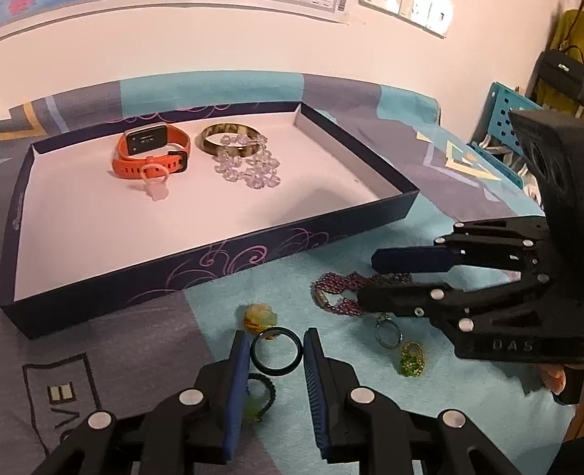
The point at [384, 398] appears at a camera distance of 7.3 cm.
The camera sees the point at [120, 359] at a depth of 12.3 cm.
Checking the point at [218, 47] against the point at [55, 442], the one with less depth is the point at [55, 442].
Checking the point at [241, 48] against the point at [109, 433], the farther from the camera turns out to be the point at [241, 48].
